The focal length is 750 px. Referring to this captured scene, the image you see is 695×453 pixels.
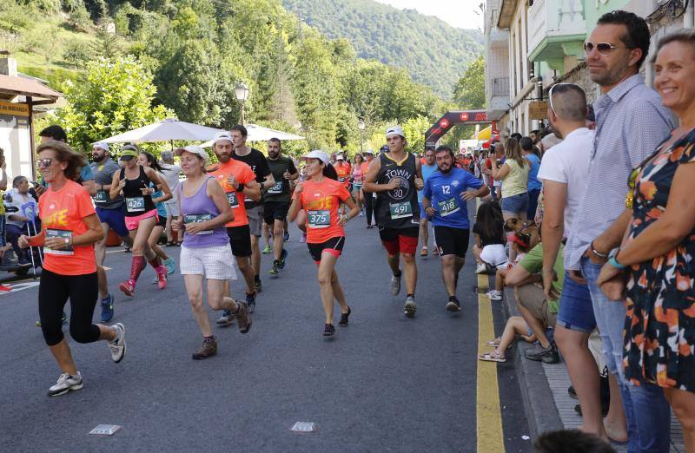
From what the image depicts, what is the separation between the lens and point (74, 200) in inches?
220

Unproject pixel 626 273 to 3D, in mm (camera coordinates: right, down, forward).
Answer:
(1031, 175, 2770)

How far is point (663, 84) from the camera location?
2572 mm

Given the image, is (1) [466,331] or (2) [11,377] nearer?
(2) [11,377]

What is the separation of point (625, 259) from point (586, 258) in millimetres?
651

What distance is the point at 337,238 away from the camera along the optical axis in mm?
7398

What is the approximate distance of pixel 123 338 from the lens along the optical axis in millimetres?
6074

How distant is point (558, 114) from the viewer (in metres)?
3.96

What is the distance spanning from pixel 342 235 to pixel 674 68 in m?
5.14

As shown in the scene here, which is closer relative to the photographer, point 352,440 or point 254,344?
point 352,440

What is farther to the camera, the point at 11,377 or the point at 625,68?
the point at 11,377

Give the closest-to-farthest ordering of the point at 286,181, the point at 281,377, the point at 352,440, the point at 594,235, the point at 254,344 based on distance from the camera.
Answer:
the point at 594,235, the point at 352,440, the point at 281,377, the point at 254,344, the point at 286,181

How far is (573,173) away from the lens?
3.79m

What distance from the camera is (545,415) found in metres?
4.29

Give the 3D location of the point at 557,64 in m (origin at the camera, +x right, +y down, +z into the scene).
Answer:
(5.78, -4.46, 20.67)

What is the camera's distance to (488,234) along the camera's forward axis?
8344 millimetres

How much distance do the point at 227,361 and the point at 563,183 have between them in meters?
3.47

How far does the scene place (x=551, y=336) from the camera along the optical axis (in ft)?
18.6

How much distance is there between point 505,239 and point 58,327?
6.51m

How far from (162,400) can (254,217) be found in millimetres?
4933

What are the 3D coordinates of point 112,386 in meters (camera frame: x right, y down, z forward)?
(-1.75, 1.20, 5.60)

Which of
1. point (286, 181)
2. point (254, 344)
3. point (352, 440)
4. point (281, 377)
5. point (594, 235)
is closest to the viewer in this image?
point (594, 235)

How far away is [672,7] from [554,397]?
256 inches
